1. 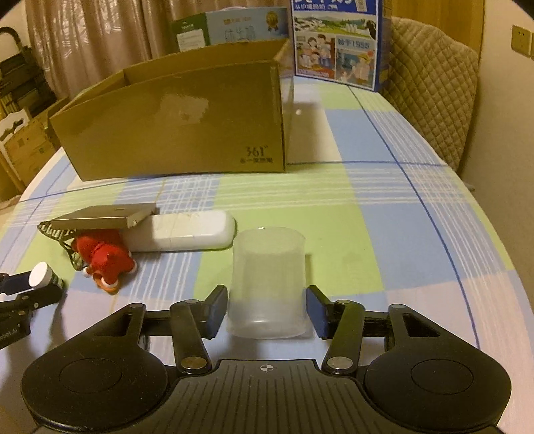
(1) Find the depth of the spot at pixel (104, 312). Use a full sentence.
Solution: By my estimate, the spot at pixel (104, 312) is 17.6 cm from the camera.
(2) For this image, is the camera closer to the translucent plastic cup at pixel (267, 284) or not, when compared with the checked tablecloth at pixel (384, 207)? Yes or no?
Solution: Yes
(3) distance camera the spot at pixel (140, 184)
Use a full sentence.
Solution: The spot at pixel (140, 184) has a depth from the camera of 29.9 cm.
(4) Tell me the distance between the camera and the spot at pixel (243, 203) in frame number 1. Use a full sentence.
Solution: The estimated depth of the spot at pixel (243, 203) in frame number 1 from the camera is 25.2 cm.
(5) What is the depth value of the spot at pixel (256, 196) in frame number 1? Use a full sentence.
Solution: Relative to the camera, the spot at pixel (256, 196) in frame number 1 sits at a depth of 25.7 cm.
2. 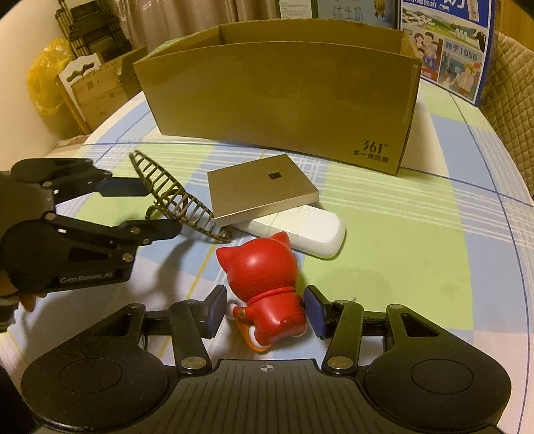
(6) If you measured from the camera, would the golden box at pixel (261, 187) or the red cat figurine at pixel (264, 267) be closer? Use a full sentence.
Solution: Between the red cat figurine at pixel (264, 267) and the golden box at pixel (261, 187), the nearer to the camera turns out to be the red cat figurine.
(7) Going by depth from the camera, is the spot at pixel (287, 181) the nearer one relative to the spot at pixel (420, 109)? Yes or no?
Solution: Yes
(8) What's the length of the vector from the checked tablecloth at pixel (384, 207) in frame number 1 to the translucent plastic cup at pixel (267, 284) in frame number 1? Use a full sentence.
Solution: Taking depth into account, the checked tablecloth at pixel (384, 207) in frame number 1 and the translucent plastic cup at pixel (267, 284) in frame number 1 are 16.6 cm apart.
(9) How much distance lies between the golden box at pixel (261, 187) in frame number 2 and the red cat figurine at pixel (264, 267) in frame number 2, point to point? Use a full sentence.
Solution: Taking depth into account, the golden box at pixel (261, 187) in frame number 2 and the red cat figurine at pixel (264, 267) in frame number 2 are 10.5 cm apart.
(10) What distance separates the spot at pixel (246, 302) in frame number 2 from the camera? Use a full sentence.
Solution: The depth of the spot at pixel (246, 302) in frame number 2 is 13.0 cm.
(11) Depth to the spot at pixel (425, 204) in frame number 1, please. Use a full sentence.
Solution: Along the camera's viewing axis, the spot at pixel (425, 204) in frame number 1 is 22.8 cm out.
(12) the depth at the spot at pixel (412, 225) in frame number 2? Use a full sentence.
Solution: The camera sees the spot at pixel (412, 225) in frame number 2 at a depth of 19.6 cm.
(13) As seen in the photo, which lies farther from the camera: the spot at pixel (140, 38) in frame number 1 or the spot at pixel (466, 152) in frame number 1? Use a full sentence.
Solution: Of the spot at pixel (140, 38) in frame number 1 and the spot at pixel (466, 152) in frame number 1, the one sitting further away is the spot at pixel (140, 38) in frame number 1.
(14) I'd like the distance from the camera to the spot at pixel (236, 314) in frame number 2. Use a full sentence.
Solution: The distance between the lens and the spot at pixel (236, 314) in frame number 2 is 12.9 cm.
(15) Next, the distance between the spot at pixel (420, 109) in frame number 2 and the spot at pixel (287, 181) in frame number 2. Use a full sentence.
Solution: The vector from the spot at pixel (420, 109) in frame number 2 to the spot at pixel (287, 181) in frame number 2 has a length of 30.6 cm.
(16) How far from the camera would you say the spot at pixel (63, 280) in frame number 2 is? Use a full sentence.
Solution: Looking through the camera, the spot at pixel (63, 280) in frame number 2 is about 10.1 cm away.
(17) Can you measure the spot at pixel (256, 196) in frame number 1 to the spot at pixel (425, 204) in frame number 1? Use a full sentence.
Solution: As the crow flies, the spot at pixel (256, 196) in frame number 1 to the spot at pixel (425, 204) in frame number 1 is 18.3 cm.
